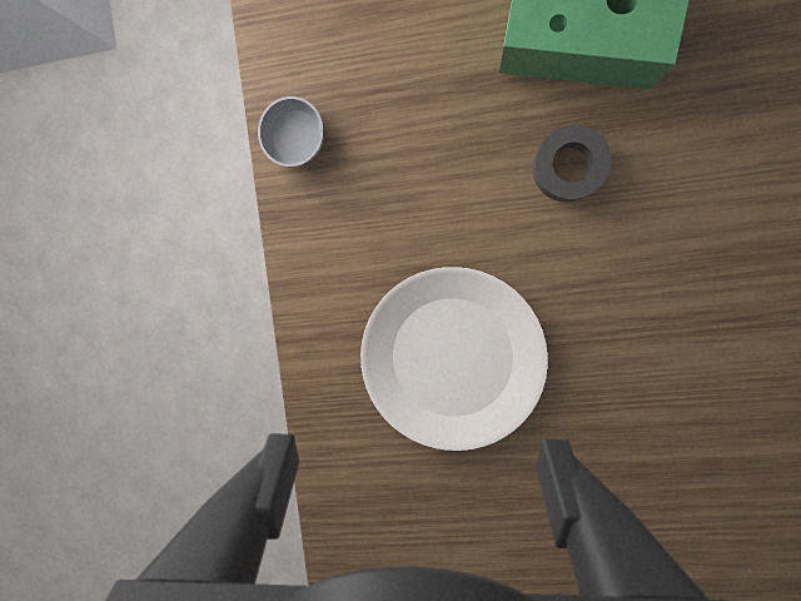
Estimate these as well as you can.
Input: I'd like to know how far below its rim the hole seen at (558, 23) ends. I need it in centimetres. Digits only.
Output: 1
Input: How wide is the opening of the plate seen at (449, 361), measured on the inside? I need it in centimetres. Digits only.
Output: 16
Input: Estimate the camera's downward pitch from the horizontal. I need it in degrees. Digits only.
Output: 81
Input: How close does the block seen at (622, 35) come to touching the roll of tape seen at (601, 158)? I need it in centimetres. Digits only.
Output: 4
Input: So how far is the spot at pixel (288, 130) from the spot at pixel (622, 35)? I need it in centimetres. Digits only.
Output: 28
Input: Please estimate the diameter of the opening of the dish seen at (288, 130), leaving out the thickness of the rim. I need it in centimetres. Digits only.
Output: 6
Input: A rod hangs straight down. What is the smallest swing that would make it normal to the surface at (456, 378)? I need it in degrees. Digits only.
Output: 0
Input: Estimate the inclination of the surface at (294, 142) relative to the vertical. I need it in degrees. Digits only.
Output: 90
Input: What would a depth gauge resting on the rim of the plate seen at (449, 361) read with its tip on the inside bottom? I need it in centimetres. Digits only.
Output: 1
